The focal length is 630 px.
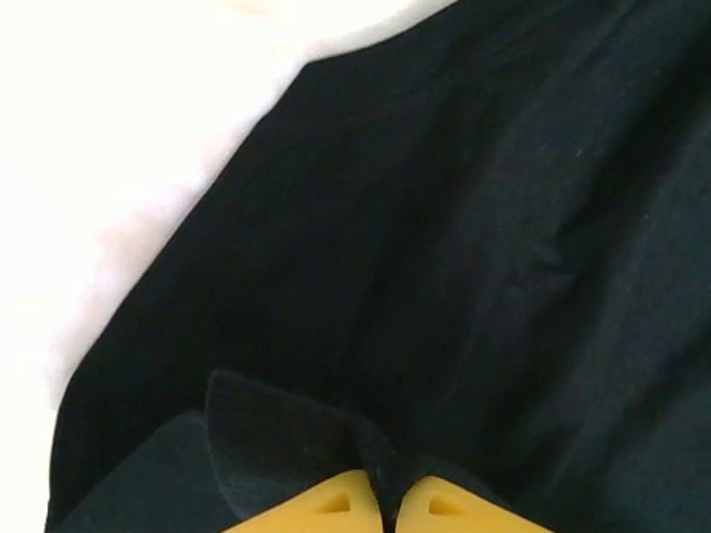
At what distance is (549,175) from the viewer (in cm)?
27.6

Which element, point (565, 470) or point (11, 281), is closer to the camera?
point (11, 281)

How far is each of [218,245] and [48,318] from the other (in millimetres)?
63

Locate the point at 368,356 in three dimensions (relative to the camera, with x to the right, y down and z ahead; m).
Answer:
(0.006, 0.037, 0.257)

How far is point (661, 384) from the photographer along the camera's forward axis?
0.303m

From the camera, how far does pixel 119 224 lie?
0.737 feet

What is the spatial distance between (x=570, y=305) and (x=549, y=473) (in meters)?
0.081

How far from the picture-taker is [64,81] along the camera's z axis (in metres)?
0.214

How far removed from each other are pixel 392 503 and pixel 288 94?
0.609 ft

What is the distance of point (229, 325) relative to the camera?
0.784ft

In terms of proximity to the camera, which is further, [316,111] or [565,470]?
[565,470]

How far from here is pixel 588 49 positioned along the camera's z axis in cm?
26.1

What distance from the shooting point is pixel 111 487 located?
21.2cm

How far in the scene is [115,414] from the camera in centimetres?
22.9

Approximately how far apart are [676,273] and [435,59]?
0.165 meters

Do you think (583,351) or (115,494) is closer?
(115,494)

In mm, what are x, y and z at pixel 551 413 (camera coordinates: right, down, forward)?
(93, 69, 290)

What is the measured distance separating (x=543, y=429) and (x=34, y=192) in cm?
23.4

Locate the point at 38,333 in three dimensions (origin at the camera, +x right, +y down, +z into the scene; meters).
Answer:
(-0.110, 0.024, 0.221)

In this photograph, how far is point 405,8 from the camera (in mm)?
247

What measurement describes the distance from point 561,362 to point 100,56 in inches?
9.00
